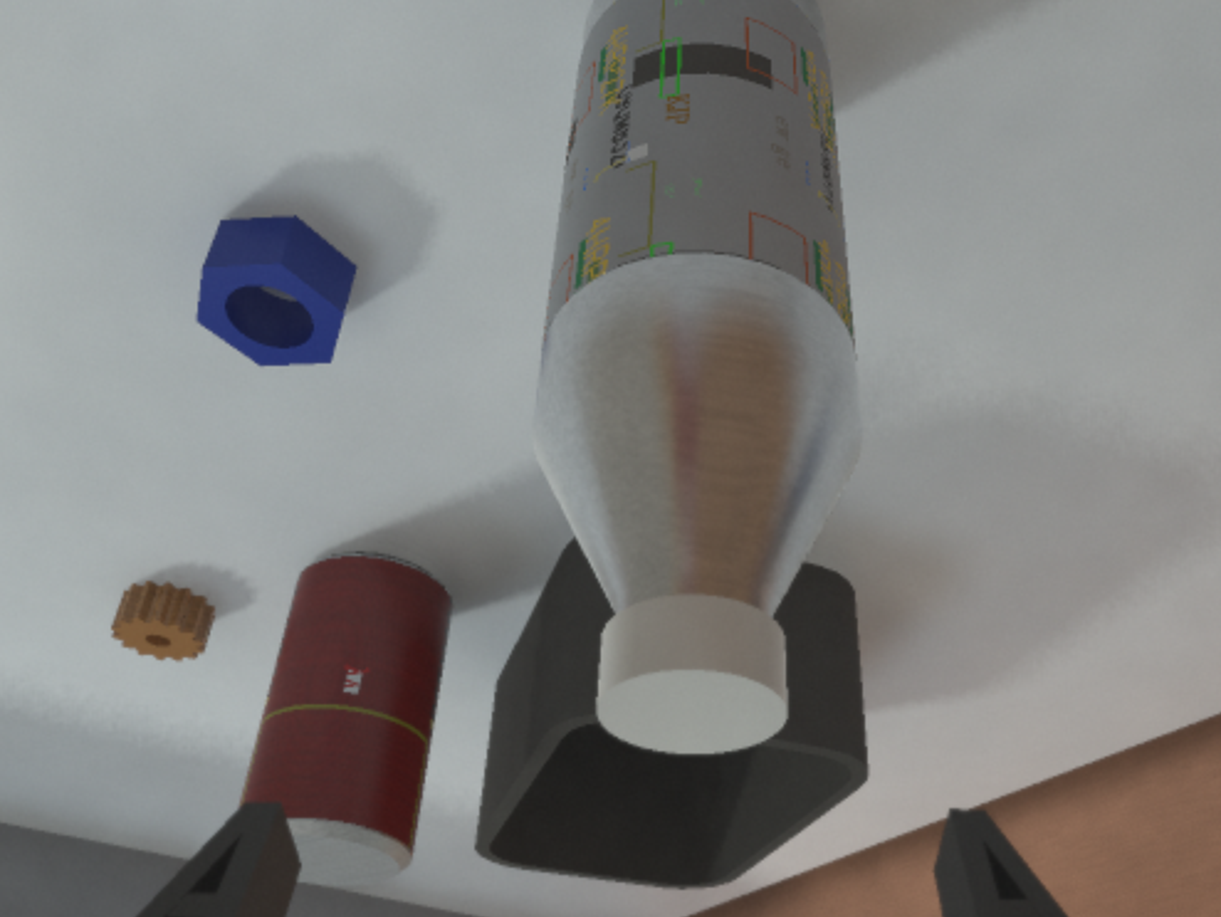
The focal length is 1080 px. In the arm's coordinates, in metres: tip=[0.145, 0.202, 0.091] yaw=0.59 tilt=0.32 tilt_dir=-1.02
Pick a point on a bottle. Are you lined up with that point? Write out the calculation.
Bottle: pixel (698, 347)
Spot straight below the gripper: (641, 442)
Offset right in the picture ≈ 0.008 m
Offset up in the picture ≈ 0.009 m
Picture right, in the arm's axes = (cos(yaw), sin(yaw)) = (cos(0.59), sin(0.59)) = (0.831, 0.556)
Picture up, in the arm's axes = (-sin(yaw), cos(yaw)) = (-0.556, 0.831)
Move = offset right * picture right + offset up * picture up = 0.008 * (0.831, 0.556) + 0.009 * (-0.556, 0.831) = (0.002, 0.012) m
New position = tip + move = (0.145, 0.202) + (0.002, 0.012) = (0.147, 0.214) m
Distance to move = sqrt(0.002^2 + 0.012^2) = 0.012 m
Lined up (within 0.02 m)? 0.012 < 0.02, so yes
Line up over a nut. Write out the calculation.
Nut: pixel (263, 312)
Spot straight below the gripper: (641, 442)
Offset right in the picture ≈ -0.123 m
Offset up in the picture ≈ -0.101 m, ignoring height (the point only appears above the landing spot because of the viewpoint)
Picture right, in the arm's axes = (cos(yaw), sin(yaw)) = (cos(0.59), sin(0.59)) = (0.831, 0.556)
Picture up, in the arm's axes = (-sin(yaw), cos(yaw)) = (-0.556, 0.831)
Move = offset right * picture right + offset up * picture up = -0.123 * (0.831, 0.556) + (-0.101) * (-0.556, 0.831) = (-0.046, -0.152) m
New position = tip + move = (0.145, 0.202) + (-0.046, -0.152) = (0.099, 0.050) m
Distance to move = sqrt((-0.046)^2 + (-0.152)^2) = 0.159 m
Lined up already (within 0.02 m)? 0.159 >= 0.02, so no
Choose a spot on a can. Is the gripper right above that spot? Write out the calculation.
Can: pixel (354, 715)
Spot straight below the gripper: (641, 442)
Offset right in the picture ≈ -0.116 m
Offset up in the picture ≈ -0.239 m
Picture right, in the arm's axes = (cos(yaw), sin(yaw)) = (cos(0.59), sin(0.59)) = (0.831, 0.556)
Picture up, in the arm's axes = (-sin(yaw), cos(yaw)) = (-0.556, 0.831)
Move = offset right * picture right + offset up * picture up = -0.116 * (0.831, 0.556) + (-0.239) * (-0.556, 0.831) = (0.036, -0.263) m
New position = tip + move = (0.145, 0.202) + (0.036, -0.263) = (0.181, -0.061) m
Distance to move = sqrt(0.036^2 + (-0.263)^2) = 0.265 m
Lined up (within 0.02 m)? 0.265 >= 0.02, so no
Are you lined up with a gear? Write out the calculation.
Gear: pixel (164, 621)
Spot straight below the gripper: (641, 442)
Offset right in the picture ≈ -0.216 m
Offset up in the picture ≈ -0.273 m
Picture right, in the arm's axes = (cos(yaw), sin(yaw)) = (cos(0.59), sin(0.59)) = (0.831, 0.556)
Picture up, in the arm's axes = (-sin(yaw), cos(yaw)) = (-0.556, 0.831)
Move = offset right * picture right + offset up * picture up = -0.216 * (0.831, 0.556) + (-0.273) * (-0.556, 0.831) = (-0.028, -0.347) m
New position = tip + move = (0.145, 0.202) + (-0.028, -0.347) = (0.117, -0.145) m
Distance to move = sqrt((-0.028)^2 + (-0.347)^2) = 0.348 m
Lined up (within 0.02 m)? 0.348 >= 0.02, so no
